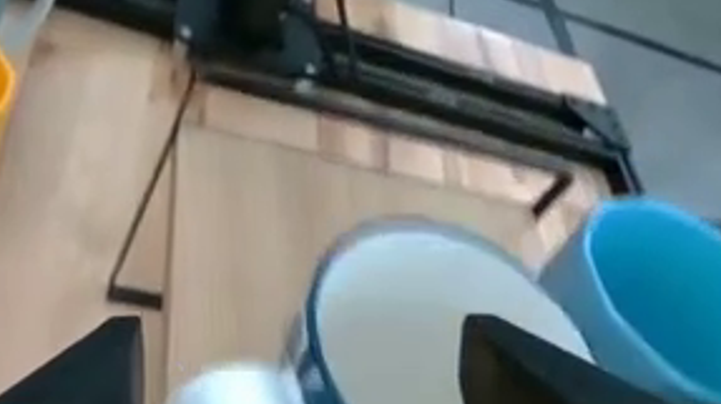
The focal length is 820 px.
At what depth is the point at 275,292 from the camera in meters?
0.340

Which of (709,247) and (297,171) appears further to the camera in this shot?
(297,171)

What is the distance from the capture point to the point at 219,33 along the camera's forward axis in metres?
0.659

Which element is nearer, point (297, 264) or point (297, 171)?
point (297, 264)

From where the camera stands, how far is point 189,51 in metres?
0.641

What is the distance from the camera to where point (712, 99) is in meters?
3.176

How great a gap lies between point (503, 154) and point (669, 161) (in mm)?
2157

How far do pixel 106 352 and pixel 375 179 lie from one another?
332mm

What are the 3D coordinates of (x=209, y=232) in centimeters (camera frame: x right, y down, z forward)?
(-6.6, 1.3, 34.6)

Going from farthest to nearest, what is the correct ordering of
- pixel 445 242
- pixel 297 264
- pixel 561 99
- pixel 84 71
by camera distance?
pixel 561 99, pixel 84 71, pixel 297 264, pixel 445 242

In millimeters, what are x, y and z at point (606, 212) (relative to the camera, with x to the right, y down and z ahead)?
(85, 4, 303)

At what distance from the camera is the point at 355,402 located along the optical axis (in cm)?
19.2

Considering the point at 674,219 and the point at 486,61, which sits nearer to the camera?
the point at 674,219

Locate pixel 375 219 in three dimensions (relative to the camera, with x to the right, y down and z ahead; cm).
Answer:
(0.5, 0.8, 39.8)

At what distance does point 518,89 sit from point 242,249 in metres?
0.516

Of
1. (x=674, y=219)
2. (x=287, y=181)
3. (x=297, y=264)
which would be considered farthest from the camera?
(x=287, y=181)

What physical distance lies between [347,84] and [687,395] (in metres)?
0.488

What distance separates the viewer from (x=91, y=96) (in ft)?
1.899

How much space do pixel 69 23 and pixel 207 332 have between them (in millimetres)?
402

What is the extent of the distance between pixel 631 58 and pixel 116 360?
10.644ft

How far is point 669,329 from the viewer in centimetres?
33.3

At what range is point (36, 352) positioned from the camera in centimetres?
42.9

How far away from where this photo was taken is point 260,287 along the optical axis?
0.338m
